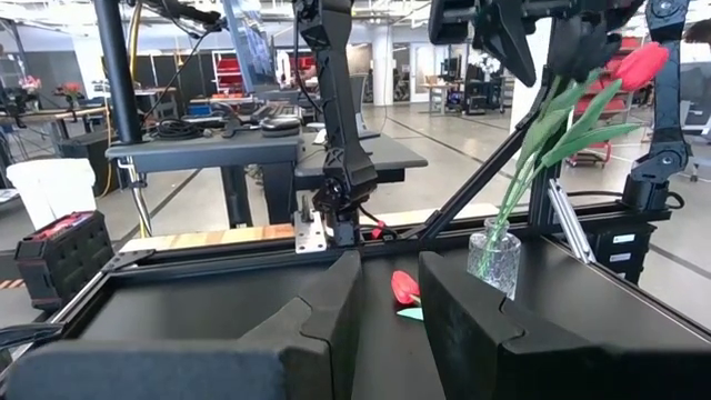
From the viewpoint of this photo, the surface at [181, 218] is 300 centimeters away.
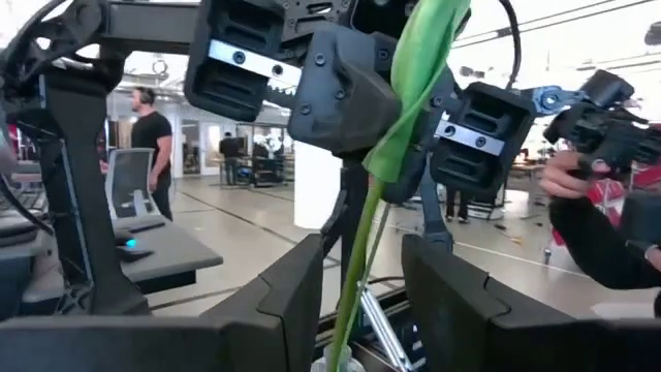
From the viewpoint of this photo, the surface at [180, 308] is 232 centimeters away.
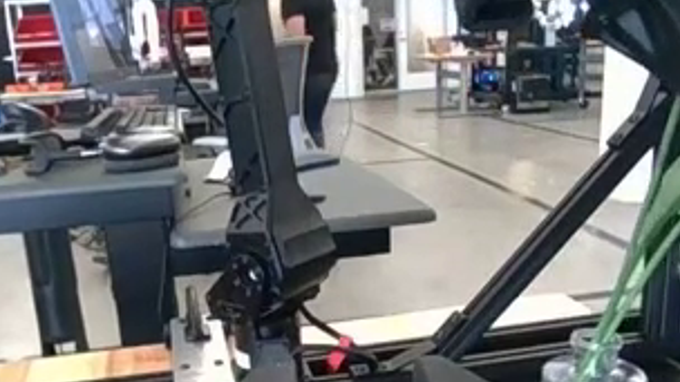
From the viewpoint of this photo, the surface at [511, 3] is 35 centimeters away.
